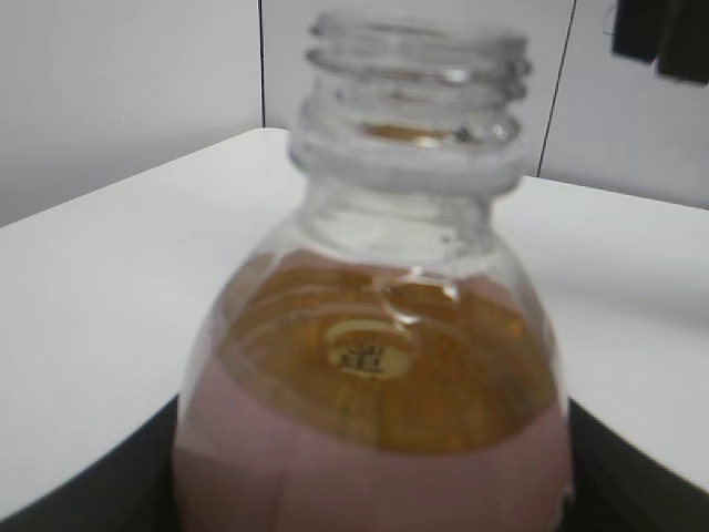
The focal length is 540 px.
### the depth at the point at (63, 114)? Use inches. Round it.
19in

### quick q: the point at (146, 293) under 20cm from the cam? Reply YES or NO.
NO

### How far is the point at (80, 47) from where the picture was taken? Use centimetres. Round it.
49cm

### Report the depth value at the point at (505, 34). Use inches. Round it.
22in

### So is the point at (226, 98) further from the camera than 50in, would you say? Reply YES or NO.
NO

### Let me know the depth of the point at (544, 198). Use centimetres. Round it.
52cm

